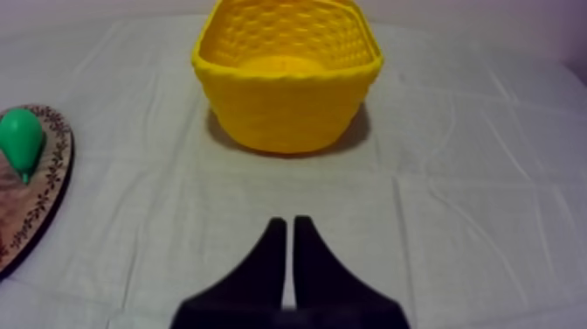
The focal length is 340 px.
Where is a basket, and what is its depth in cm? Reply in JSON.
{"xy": [288, 59], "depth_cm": 44.4}
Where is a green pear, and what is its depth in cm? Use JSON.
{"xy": [21, 130], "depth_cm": 27.8}
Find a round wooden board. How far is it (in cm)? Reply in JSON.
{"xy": [29, 201], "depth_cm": 26.9}
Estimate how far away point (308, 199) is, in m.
0.304
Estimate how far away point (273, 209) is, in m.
0.295
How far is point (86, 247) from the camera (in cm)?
25.2
